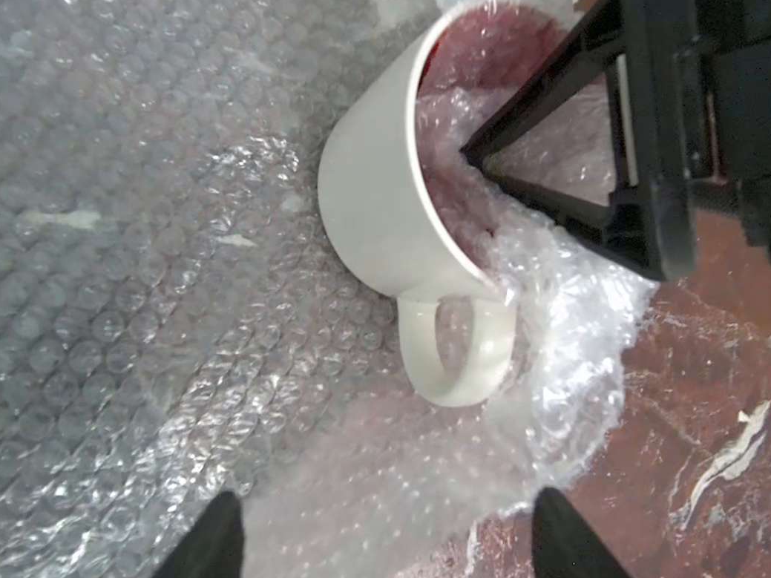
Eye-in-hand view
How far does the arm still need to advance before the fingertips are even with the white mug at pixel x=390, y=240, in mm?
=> Roughly 76 mm.
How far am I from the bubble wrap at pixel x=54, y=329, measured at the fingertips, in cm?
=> Roughly 12.3 cm.
